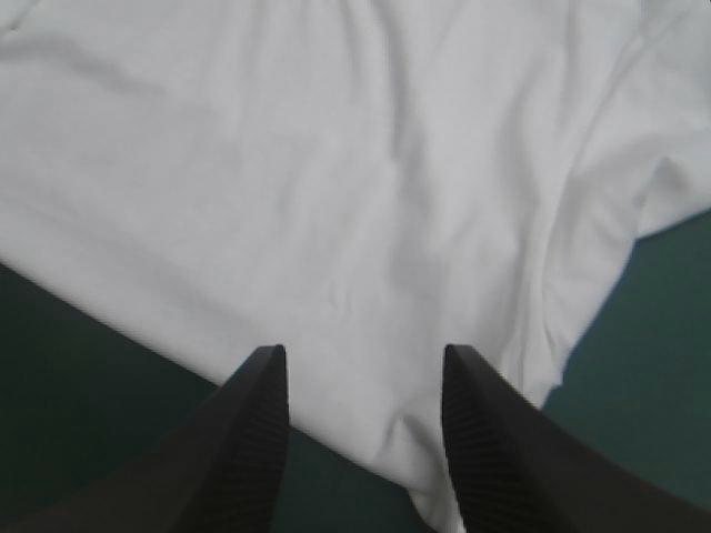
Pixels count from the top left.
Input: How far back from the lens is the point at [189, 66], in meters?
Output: Around 0.330 m
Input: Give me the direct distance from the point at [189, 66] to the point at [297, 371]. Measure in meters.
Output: Around 0.192 m
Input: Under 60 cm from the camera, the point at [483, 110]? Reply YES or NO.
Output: YES
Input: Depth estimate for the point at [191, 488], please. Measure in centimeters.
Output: Around 6.8 cm
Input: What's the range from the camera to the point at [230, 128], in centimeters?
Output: Around 31.6 cm
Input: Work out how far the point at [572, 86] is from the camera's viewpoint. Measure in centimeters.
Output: Around 29.1 cm
